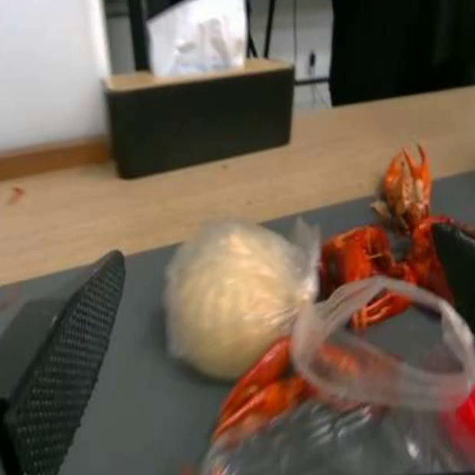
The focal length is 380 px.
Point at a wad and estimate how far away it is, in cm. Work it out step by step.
Pixel: (229, 305)
Endpoints: (163, 298), (315, 298)
Span in the image = 315 - 163 = 152 px
Real span: about 9.4 cm
Distance from the camera = focal length * real span / span in the image = 380 * 9.4 / 152 = 23.5 cm
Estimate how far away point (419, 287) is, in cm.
25.0
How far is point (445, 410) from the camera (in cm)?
17.7
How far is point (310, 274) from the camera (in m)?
0.23
